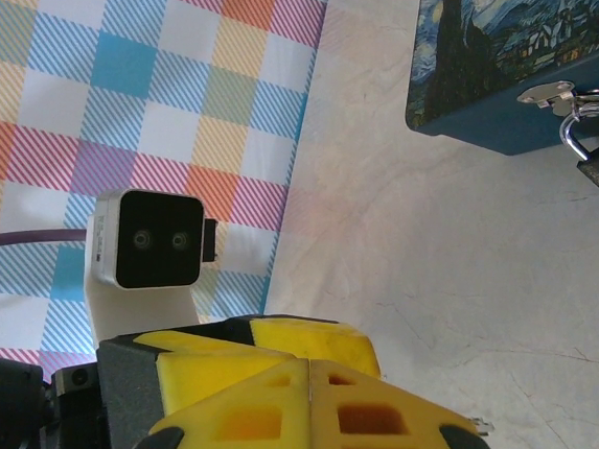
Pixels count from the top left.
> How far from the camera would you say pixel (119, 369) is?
about 4.9 in
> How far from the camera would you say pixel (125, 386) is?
about 4.8 in
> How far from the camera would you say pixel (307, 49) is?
about 30.2 in
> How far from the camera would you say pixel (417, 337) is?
about 12.3 in
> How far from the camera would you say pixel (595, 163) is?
about 7.0 in
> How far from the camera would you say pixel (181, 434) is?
about 2.4 in
